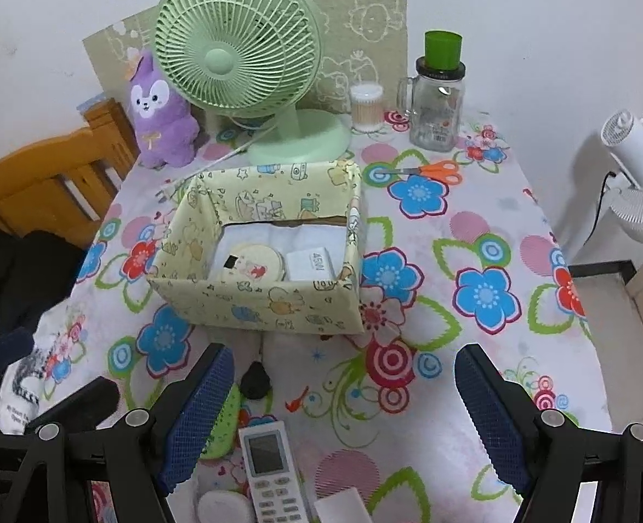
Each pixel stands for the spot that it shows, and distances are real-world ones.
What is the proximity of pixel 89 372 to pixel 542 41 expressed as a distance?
898mm

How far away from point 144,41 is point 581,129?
0.929 metres

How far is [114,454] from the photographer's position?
6.0 cm

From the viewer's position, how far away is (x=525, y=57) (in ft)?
1.504

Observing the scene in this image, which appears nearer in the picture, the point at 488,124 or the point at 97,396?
the point at 97,396

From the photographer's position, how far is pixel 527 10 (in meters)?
0.381

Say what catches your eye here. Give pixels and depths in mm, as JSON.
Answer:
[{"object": "white oval case", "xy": [226, 513], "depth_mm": 230}, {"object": "white remote", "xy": [276, 485], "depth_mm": 244}, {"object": "flat white square", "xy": [345, 515], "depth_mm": 218}]

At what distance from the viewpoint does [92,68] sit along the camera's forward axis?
1.569ft

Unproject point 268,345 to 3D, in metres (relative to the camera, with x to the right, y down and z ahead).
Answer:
(-0.057, 0.088, 0.345)

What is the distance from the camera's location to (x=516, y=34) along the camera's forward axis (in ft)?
1.394

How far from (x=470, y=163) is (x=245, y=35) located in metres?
0.369

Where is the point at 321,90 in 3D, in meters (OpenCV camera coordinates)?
(-0.004, -0.312, 0.562)

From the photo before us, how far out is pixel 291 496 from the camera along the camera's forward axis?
0.776 ft

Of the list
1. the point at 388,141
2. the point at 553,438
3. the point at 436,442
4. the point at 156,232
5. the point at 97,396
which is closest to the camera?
the point at 553,438

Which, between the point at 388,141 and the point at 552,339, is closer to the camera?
the point at 552,339

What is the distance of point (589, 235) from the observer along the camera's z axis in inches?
23.77

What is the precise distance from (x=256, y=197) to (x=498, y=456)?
364mm

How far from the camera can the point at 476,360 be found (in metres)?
0.099
